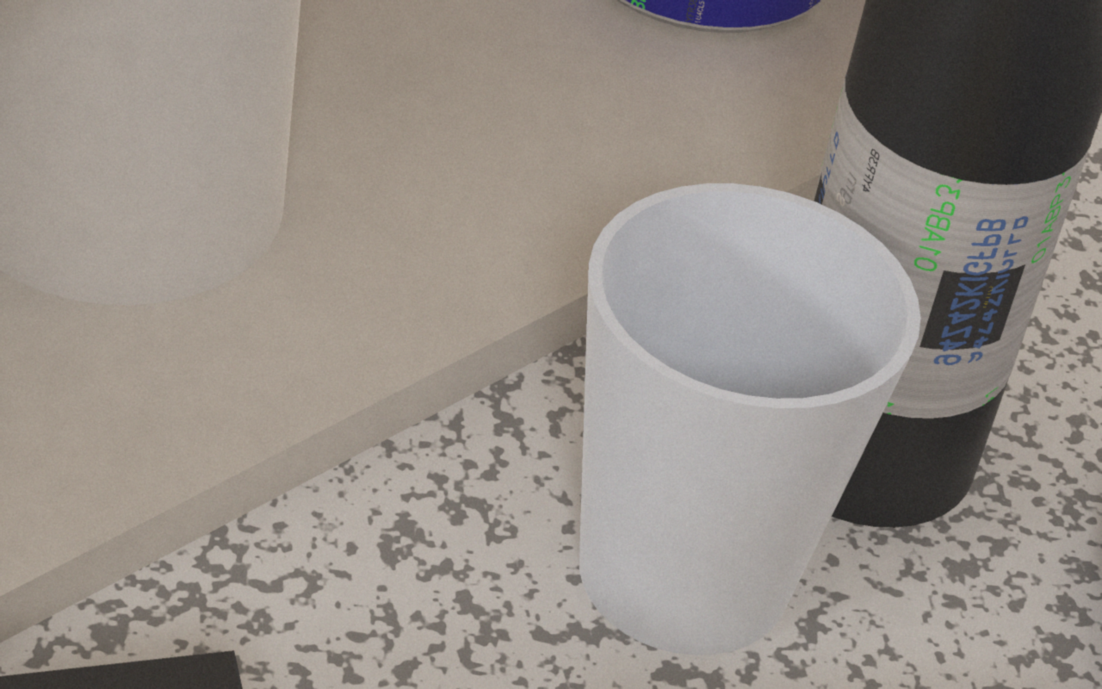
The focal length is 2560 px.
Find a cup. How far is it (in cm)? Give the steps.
Position in the image: (706, 459)
Endpoints: (743, 647), (757, 186)
Size in pixels = √((757 - 743)² + (647 - 186)²) = 461 px
Physical size ≈ 11.2 cm
Distance = focal length · physical size / size in pixels = 2560 · 11.2 / 461 = 62.2 cm
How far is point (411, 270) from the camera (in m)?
0.690
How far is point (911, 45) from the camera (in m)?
0.576
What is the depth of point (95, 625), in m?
0.605
